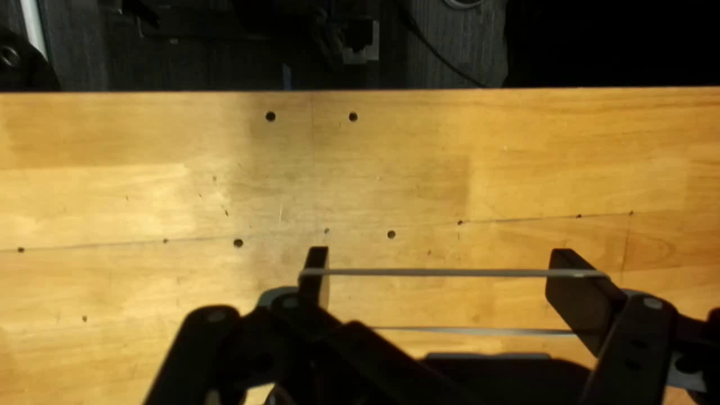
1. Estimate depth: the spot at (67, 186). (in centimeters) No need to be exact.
39cm.
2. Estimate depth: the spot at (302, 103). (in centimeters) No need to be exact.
41cm.
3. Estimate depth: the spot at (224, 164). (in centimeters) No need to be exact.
41cm.
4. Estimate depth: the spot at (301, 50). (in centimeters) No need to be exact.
128cm.
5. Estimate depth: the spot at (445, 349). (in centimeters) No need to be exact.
49cm.
